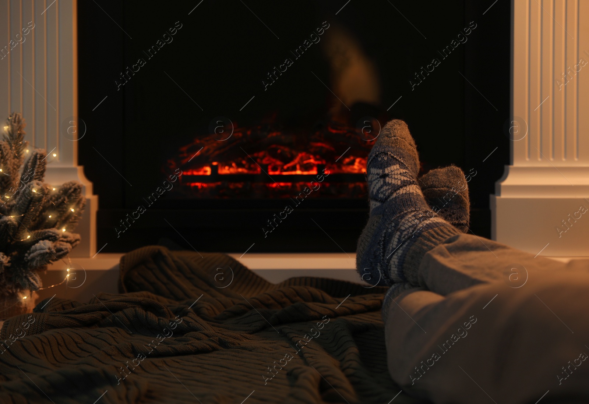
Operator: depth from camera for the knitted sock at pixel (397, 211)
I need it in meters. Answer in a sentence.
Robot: Seen from the camera, the knitted sock at pixel (397, 211) lies at a depth of 0.88 meters.
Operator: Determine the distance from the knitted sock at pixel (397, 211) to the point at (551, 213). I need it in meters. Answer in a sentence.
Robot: Measured in 3D, the distance from the knitted sock at pixel (397, 211) to the point at (551, 213) is 0.57 meters.
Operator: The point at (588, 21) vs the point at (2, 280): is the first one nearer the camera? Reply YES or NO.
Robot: NO.
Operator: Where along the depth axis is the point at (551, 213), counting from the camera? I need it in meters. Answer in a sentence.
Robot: The depth of the point at (551, 213) is 1.28 meters.
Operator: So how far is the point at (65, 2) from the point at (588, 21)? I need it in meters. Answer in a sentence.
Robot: Going straight from the point at (65, 2) to the point at (588, 21) covers 1.13 meters.
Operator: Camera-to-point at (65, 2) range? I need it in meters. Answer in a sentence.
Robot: The point at (65, 2) appears at a camera distance of 1.31 meters.
